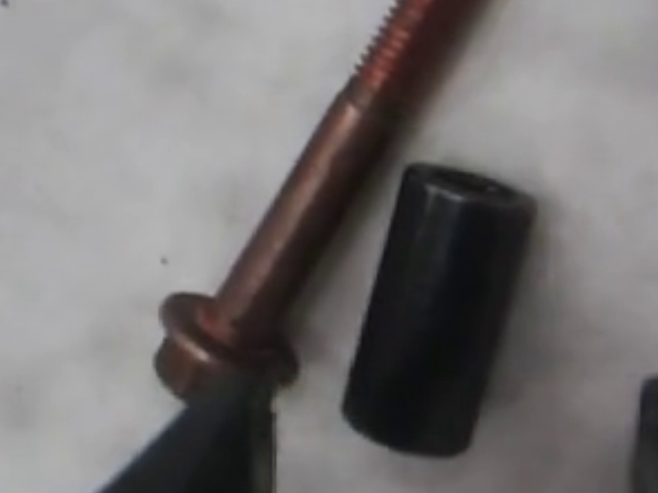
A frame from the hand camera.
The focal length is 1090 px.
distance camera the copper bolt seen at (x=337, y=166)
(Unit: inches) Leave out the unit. 6
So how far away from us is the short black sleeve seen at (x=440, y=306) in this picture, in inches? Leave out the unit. 5
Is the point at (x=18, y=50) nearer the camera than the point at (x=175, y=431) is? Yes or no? no
